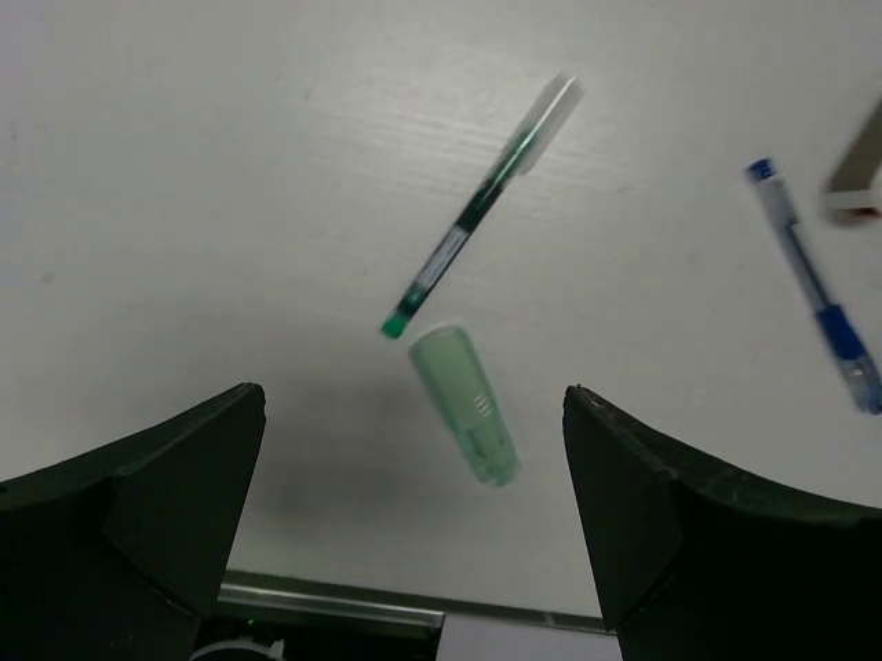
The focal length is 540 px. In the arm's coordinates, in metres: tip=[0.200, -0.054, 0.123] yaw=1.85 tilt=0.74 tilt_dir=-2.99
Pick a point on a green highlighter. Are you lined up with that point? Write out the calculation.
Green highlighter: pixel (443, 354)
Where the gripper would land if lowered vertically: (394, 336)
Gap right in the picture ≈ 0.023 m
Gap up in the picture ≈ -0.009 m
Picture right, in the arm's axes = (cos(yaw), sin(yaw)) = (cos(1.85), sin(1.85)) = (-0.276, 0.961)
Picture up, in the arm's axes = (-sin(yaw), cos(yaw)) = (-0.961, -0.276)
Move = gap right * picture right + gap up * picture up = 0.023 * (-0.276, 0.961) + (-0.009) * (-0.961, -0.276) = (0.002, 0.025) m
New position = tip + move = (0.200, -0.054) + (0.002, 0.025) = (0.202, -0.029) m
Distance to move = sqrt(0.002^2 + 0.025^2) = 0.025 m
Lined up (within 0.02 m)? 0.025 >= 0.02, so no
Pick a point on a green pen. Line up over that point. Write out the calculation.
Green pen: pixel (561, 92)
Where the gripper would land if lowered vertically: (394, 336)
Gap right in the picture ≈ 0.077 m
Gap up in the picture ≈ 0.111 m
Picture right, in the arm's axes = (cos(yaw), sin(yaw)) = (cos(1.85), sin(1.85)) = (-0.276, 0.961)
Picture up, in the arm's axes = (-sin(yaw), cos(yaw)) = (-0.961, -0.276)
Move = gap right * picture right + gap up * picture up = 0.077 * (-0.276, 0.961) + 0.111 * (-0.961, -0.276) = (-0.128, 0.043) m
New position = tip + move = (0.200, -0.054) + (-0.128, 0.043) = (0.072, -0.011) m
Distance to move = sqrt((-0.128)^2 + 0.043^2) = 0.135 m
Lined up before moving (within 0.02 m)? 0.135 >= 0.02, so no
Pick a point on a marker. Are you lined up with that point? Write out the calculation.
Marker: pixel (856, 364)
Where the gripper would land if lowered vertically: (394, 336)
Gap right in the picture ≈ 0.237 m
Gap up in the picture ≈ -0.017 m
Picture right, in the arm's axes = (cos(yaw), sin(yaw)) = (cos(1.85), sin(1.85)) = (-0.276, 0.961)
Picture up, in the arm's axes = (-sin(yaw), cos(yaw)) = (-0.961, -0.276)
Move = gap right * picture right + gap up * picture up = 0.237 * (-0.276, 0.961) + (-0.017) * (-0.961, -0.276) = (-0.049, 0.232) m
New position = tip + move = (0.200, -0.054) + (-0.049, 0.232) = (0.151, 0.178) m
Distance to move = sqrt((-0.049)^2 + 0.232^2) = 0.237 m
Lined up (within 0.02 m)? 0.237 >= 0.02, so no
